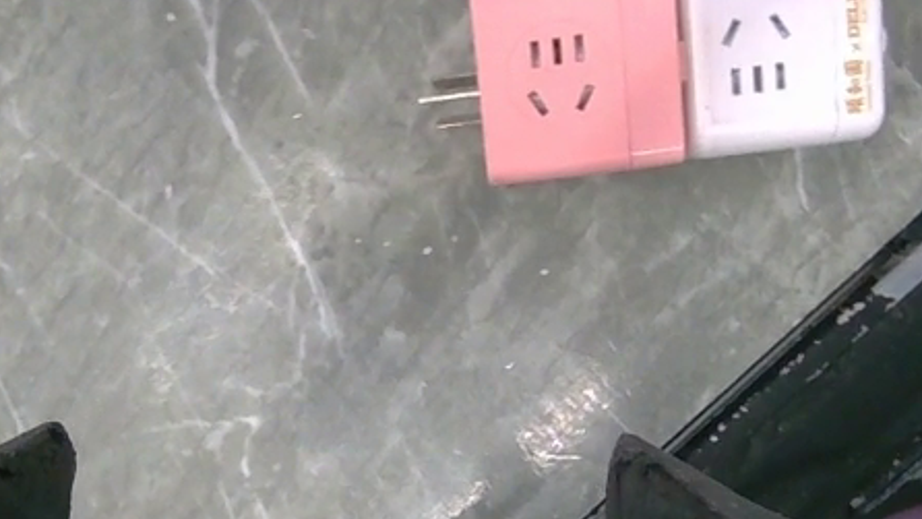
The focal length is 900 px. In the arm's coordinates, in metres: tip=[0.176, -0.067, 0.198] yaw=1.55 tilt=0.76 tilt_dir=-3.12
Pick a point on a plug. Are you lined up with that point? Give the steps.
Plug: at (575, 83)
Spot straight below the gripper: (381, 323)
Error right in the image ≈ 0.058 m
Error up in the image ≈ 0.079 m
Image right, in the arm's axes = (cos(yaw), sin(yaw)) = (cos(1.55), sin(1.55)) = (0.021, 1.000)
Image up, in the arm's axes = (-sin(yaw), cos(yaw)) = (-1.000, 0.021)
Move = error right · image right + error up · image up = 0.058 · (0.021, 1.000) + 0.079 · (-1.000, 0.021) = (-0.078, 0.060) m
New position = tip + move = (0.176, -0.067) + (-0.078, 0.060) = (0.098, -0.007) m
Length of the move = √((-0.078)² + 0.060²) = 0.098 m
Lined up (within 0.02 m)? 0.098 ≥ 0.02, so no
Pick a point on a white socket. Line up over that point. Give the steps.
White socket: at (782, 11)
Spot straight below the gripper: (381, 323)
Error right in the image ≈ 0.119 m
Error up in the image ≈ 0.100 m
Image right, in the arm's axes = (cos(yaw), sin(yaw)) = (cos(1.55), sin(1.55)) = (0.021, 1.000)
Image up, in the arm's axes = (-sin(yaw), cos(yaw)) = (-1.000, 0.021)
Move = error right · image right + error up · image up = 0.119 · (0.021, 1.000) + 0.100 · (-1.000, 0.021) = (-0.098, 0.121) m
New position = tip + move = (0.176, -0.067) + (-0.098, 0.121) = (0.078, 0.054) m
Length of the move = √((-0.098)² + 0.121²) = 0.156 m
Lined up before moving (within 0.02 m)? 0.156 ≥ 0.02, so no
